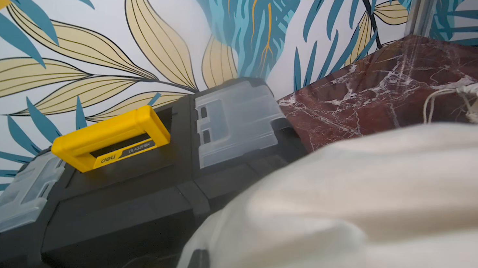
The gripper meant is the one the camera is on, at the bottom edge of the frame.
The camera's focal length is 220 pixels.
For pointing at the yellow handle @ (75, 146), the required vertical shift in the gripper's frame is down.
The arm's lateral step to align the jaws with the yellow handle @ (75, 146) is 15.2 centimeters left.
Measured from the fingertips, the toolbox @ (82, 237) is 18.8 centimeters away.
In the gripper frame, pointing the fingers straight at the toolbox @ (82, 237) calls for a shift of 13.1 centimeters left and 10.0 centimeters down.
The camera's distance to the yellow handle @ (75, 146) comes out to 24.6 centimeters.
